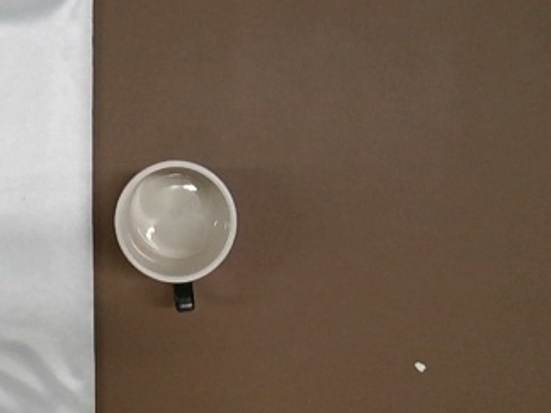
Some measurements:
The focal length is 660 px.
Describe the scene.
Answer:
A mug with a white interior and a dark handle sits upright on a plain brown surface, seen from above. A shiny, pale grey material runs along the left side. A tiny white bit lies near the lower right.
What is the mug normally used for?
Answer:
Holding drinks
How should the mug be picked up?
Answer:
Grip it gently by the handle or rim and keep it upright so it doesn't drop or chip.
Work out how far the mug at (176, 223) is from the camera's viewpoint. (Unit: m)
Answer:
0.590 m
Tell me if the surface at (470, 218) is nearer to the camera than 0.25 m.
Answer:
no
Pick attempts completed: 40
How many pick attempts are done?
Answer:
40 pick attempts have been completed.
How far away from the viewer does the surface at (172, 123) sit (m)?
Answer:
0.585 m
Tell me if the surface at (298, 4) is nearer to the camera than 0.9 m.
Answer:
yes
